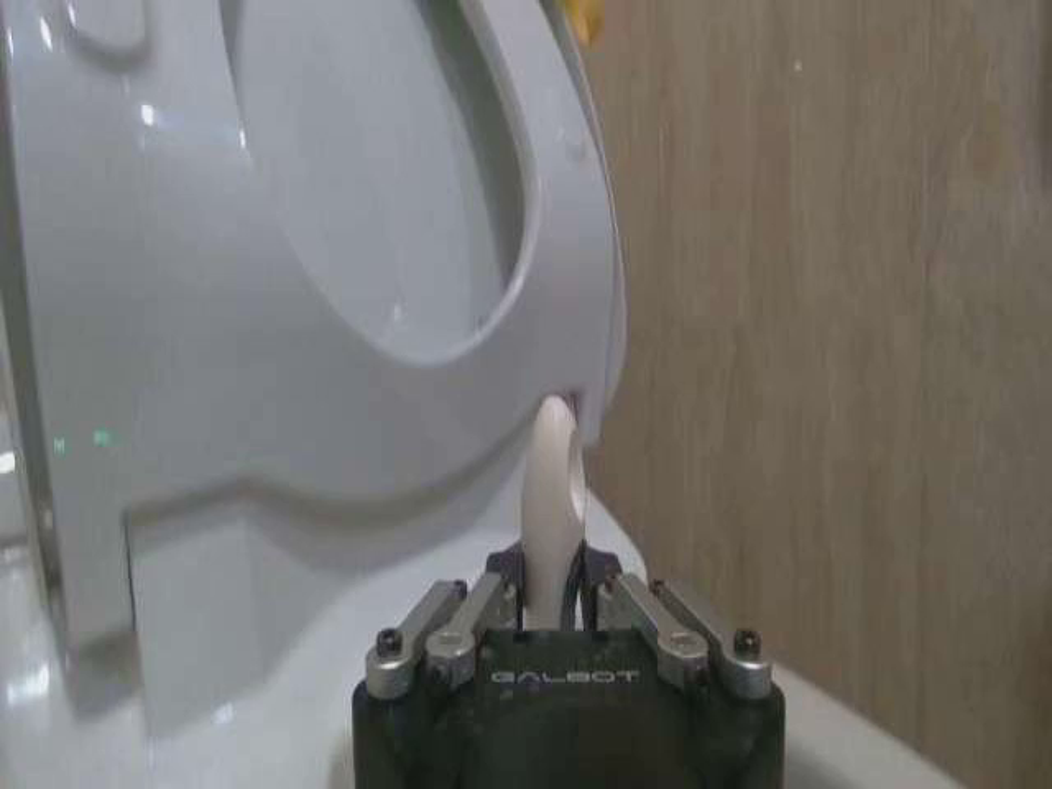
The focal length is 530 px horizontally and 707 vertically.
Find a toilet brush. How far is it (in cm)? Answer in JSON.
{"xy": [551, 484], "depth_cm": 19.2}
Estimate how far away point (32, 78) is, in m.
0.190
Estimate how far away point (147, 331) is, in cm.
21.9
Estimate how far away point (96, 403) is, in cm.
21.0
